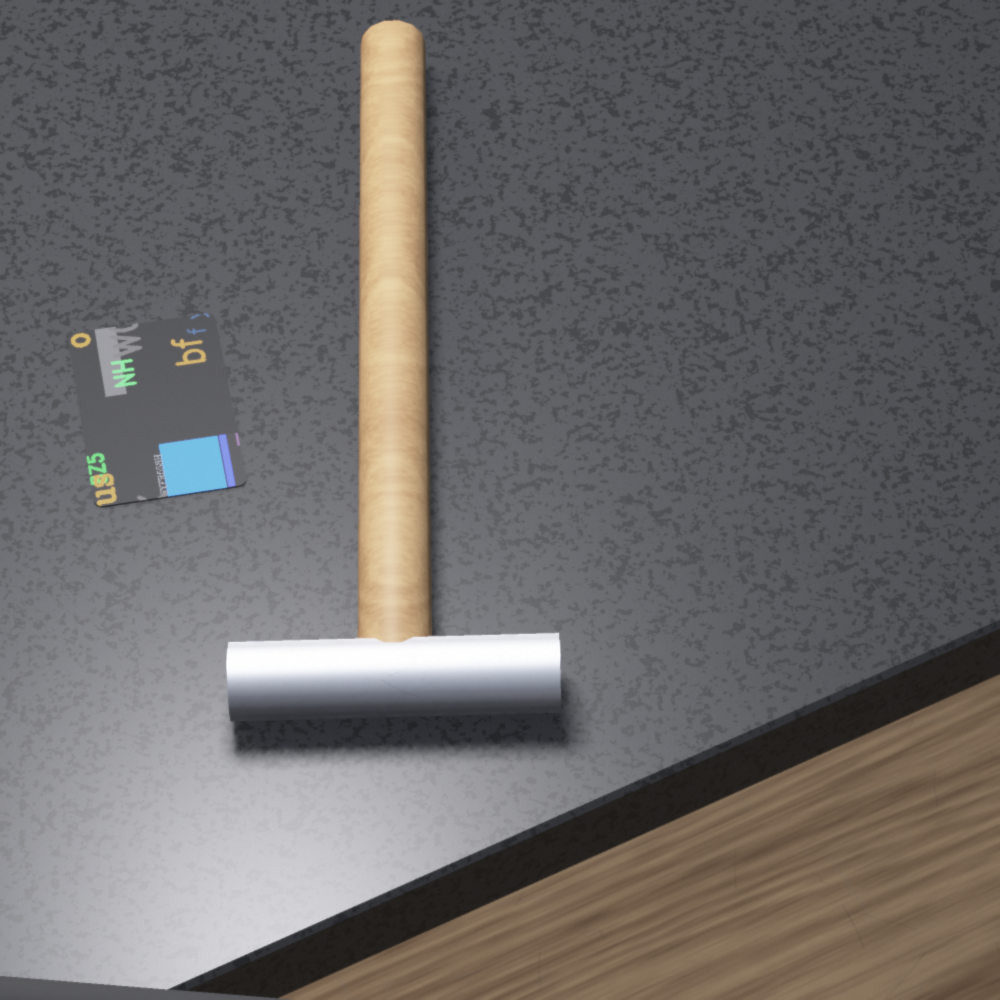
**How far away from the viewer does the point at [471, 685] sit in meters?**
around 1.38m

**The hammer located at [393, 468] is less than 3m from camera, true? (yes/no)**
yes

**Work out how far the point at [780, 72] is from the camera's viewpoint. Use meters.**
around 1.60m

